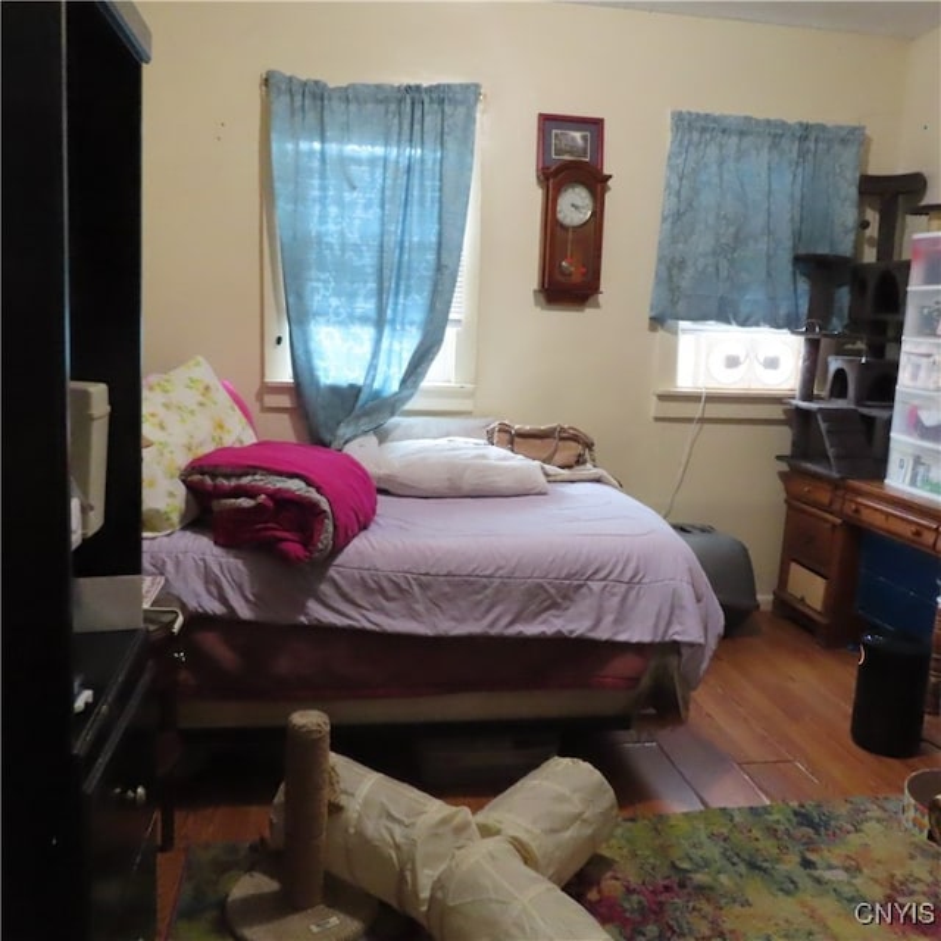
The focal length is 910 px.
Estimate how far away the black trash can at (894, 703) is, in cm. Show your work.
Opposite edges: (896, 636), (882, 756)
Actual span ≈ 36.0 cm
Apparent span = √((896 - 882)² + (756 - 636)²) = 121 px
Distance from the camera = focal length · actual span / apparent span = 910 · 36.0 / 121 = 270.7 cm
